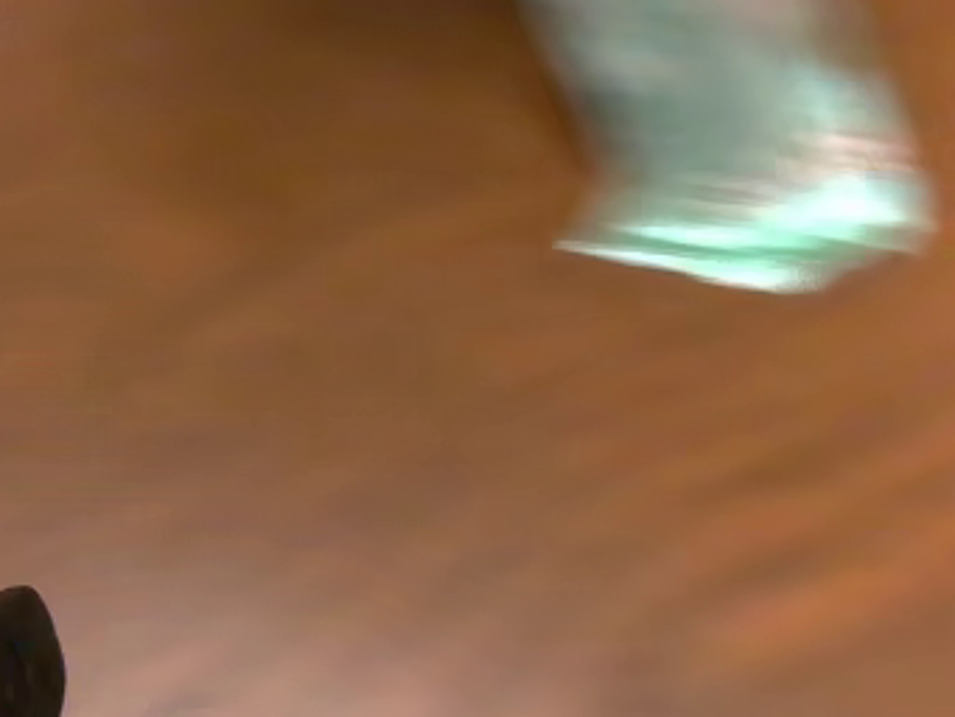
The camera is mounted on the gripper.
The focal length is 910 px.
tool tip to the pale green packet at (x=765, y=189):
11.9 centimeters
